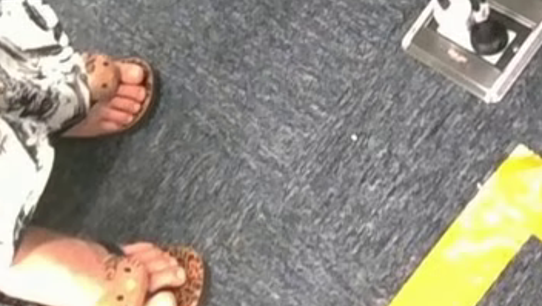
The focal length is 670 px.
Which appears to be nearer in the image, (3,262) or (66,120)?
(3,262)

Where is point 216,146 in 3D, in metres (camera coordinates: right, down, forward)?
(-0.065, -0.008, 0.787)

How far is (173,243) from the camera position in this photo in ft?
2.57

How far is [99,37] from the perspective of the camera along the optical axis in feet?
2.93

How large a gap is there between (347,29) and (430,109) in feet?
0.45

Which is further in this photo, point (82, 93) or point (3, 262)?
point (82, 93)

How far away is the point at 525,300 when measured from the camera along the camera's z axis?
626mm

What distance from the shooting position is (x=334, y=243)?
2.322ft

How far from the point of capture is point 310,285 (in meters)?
0.71

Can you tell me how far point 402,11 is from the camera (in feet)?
2.42

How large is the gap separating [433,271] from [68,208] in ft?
1.51

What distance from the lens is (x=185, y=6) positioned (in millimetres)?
851

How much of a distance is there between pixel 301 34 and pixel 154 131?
21.7 cm

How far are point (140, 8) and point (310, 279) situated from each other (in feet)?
1.40

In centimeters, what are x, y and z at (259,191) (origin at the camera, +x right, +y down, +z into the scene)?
(-1.3, 4.2, 75.4)

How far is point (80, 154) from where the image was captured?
860mm

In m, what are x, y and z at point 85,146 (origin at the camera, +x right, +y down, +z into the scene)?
(-0.241, -0.009, 0.860)

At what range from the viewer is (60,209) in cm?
85.5

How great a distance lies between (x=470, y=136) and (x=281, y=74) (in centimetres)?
22.7

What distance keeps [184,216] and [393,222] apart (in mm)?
246
